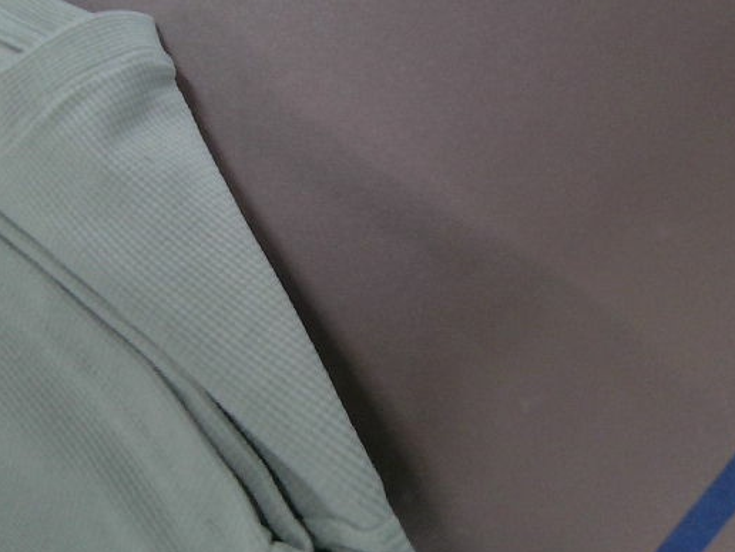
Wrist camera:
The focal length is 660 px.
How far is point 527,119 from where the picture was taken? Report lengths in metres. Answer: About 0.205 m from the camera.
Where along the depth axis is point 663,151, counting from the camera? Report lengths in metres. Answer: 0.199 m from the camera.
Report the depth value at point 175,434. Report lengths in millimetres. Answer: About 202 mm.
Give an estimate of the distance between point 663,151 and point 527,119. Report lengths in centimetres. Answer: Approximately 4.2 cm.
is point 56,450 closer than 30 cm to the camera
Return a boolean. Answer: True
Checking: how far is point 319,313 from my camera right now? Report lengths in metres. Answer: It's about 0.212 m away.
